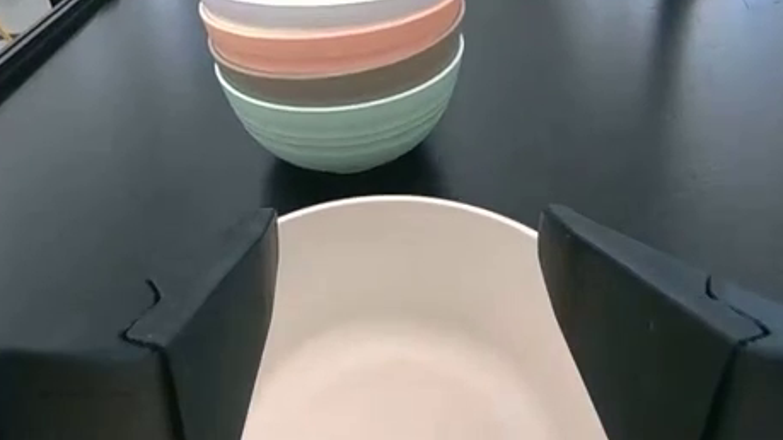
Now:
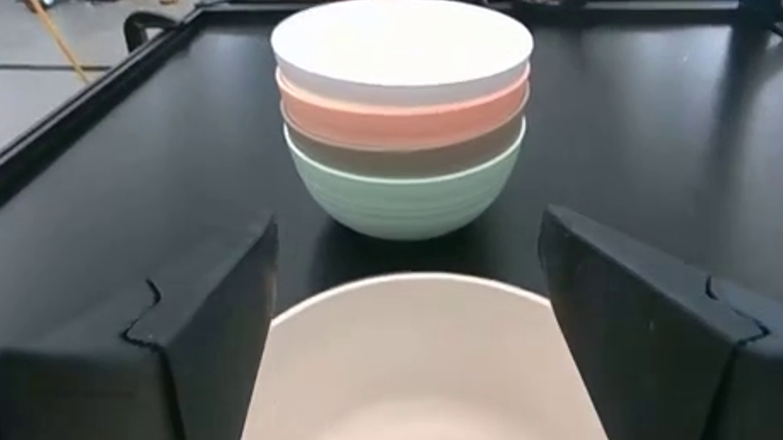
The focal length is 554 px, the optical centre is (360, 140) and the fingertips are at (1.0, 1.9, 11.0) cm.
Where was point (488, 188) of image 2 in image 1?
[433, 106]
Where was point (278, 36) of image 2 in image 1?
out of view
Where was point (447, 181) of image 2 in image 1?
[390, 103]
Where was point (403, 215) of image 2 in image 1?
[348, 143]
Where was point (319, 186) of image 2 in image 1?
[257, 123]
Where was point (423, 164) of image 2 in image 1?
[363, 87]
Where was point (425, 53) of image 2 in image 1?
out of view
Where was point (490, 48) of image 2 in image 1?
out of view
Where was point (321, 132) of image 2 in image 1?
[252, 64]
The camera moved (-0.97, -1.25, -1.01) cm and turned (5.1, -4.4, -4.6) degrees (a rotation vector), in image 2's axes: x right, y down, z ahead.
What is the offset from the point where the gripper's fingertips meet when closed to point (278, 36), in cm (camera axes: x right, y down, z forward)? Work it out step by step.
Match in image 1: out of view, so can't triangulate
Depth by eye ≈ 32.1 cm
Right of the camera = (x − centre x) × depth / focal length = (278 − 360) × 32.1 / 554 = -4.8 cm
Down from the camera = (y − centre y) × depth / focal length = (36 − 140) × 32.1 / 554 = -6.0 cm
From the fingertips = (right, down, depth) − fingertips = (-4.8, -6.0, 32.1) − (1.0, 1.9, 11.0) = (-5.8, -7.9, 21.1) cm
Would the fingertips close on that exact spot? no
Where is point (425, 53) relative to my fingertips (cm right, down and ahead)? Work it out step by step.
Match in image 1: out of view, so can't triangulate
Depth by eye ≈ 36.1 cm
Right of the camera = (x − centre x) × depth / focal length = (425 − 360) × 36.1 / 554 = 4.2 cm
Down from the camera = (y − centre y) × depth / focal length = (53 − 140) × 36.1 / 554 = -5.7 cm
From the fingertips = (right, down, depth) − fingertips = (4.2, -5.7, 36.1) − (1.0, 1.9, 11.0) = (3.2, -7.6, 25.1) cm
Would the fingertips close on that exact spot? no
